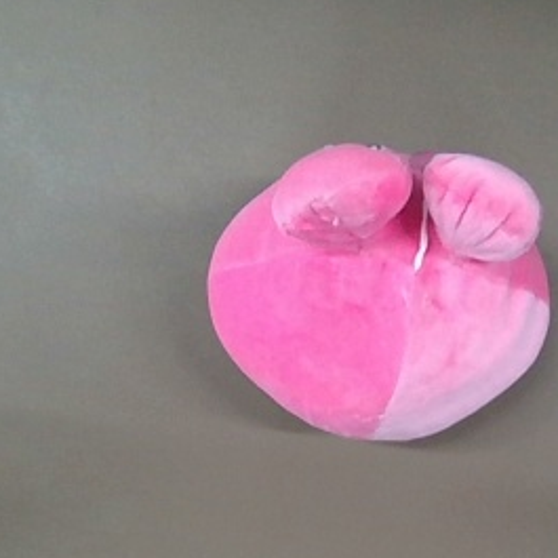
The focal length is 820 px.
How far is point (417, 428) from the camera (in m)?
0.430
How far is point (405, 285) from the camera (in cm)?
37.0
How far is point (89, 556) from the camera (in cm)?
54.1
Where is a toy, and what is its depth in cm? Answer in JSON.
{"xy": [380, 291], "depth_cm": 37.5}
